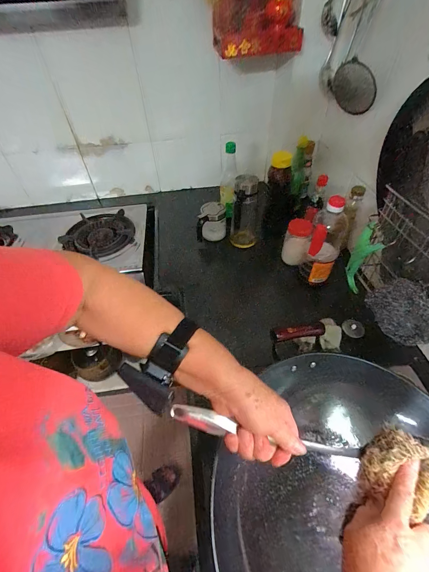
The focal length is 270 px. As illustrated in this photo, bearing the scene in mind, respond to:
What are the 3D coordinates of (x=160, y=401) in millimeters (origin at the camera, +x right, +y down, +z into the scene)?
(-63, 133, 306)

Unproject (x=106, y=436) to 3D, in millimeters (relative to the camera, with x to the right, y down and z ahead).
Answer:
(-113, 157, 277)

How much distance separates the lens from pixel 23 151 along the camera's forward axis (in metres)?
0.924

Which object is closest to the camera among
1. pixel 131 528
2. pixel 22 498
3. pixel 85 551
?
pixel 22 498

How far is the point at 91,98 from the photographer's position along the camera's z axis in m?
0.809

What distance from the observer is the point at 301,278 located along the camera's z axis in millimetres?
716

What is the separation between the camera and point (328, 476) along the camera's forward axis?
471 mm

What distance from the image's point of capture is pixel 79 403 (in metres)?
0.269

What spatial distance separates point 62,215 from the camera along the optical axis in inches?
38.86

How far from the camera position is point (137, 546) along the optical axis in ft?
0.795

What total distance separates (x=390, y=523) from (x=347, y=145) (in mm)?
923

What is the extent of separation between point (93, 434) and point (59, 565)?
0.092m

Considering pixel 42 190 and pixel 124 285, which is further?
pixel 42 190

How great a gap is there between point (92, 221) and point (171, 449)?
0.960 meters

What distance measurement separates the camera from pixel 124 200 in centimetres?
103.6

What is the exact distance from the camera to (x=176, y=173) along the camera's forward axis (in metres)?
1.170

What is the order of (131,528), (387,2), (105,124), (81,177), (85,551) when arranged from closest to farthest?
(85,551)
(131,528)
(387,2)
(105,124)
(81,177)

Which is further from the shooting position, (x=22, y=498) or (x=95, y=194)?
(x=95, y=194)

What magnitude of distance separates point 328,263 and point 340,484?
44.9 centimetres

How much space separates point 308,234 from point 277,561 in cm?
63.0

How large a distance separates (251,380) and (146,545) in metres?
0.180

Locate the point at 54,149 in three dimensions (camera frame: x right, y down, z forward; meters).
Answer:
(-0.559, -0.477, 0.928)

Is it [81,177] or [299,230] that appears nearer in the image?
[299,230]
